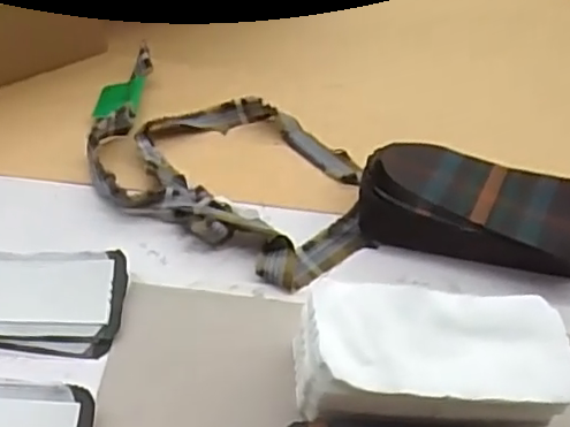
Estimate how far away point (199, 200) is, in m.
0.564
